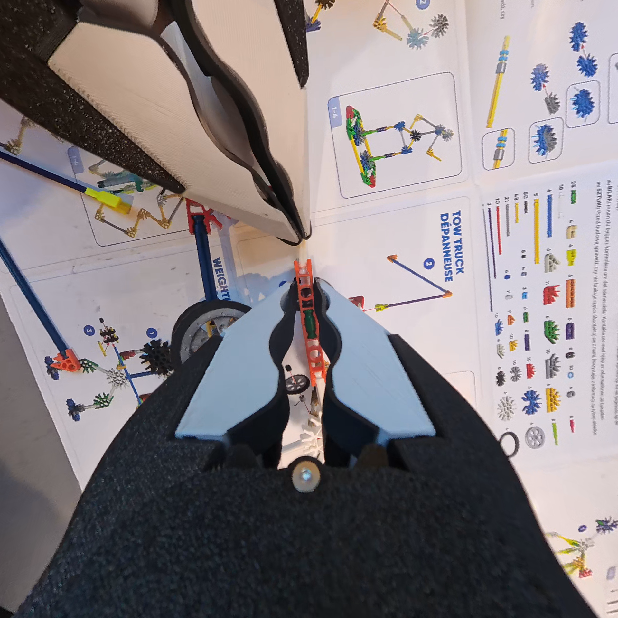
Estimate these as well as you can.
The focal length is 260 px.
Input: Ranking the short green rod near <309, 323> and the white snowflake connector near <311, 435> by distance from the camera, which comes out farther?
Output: white snowflake connector
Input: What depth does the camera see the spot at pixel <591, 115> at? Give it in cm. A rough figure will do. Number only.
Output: 14
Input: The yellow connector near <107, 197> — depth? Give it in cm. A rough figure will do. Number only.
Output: 14
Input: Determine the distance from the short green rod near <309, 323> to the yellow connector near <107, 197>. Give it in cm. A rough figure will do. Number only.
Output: 13
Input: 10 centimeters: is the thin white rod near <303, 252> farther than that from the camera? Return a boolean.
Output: true
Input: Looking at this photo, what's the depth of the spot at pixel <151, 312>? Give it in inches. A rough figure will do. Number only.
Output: 6
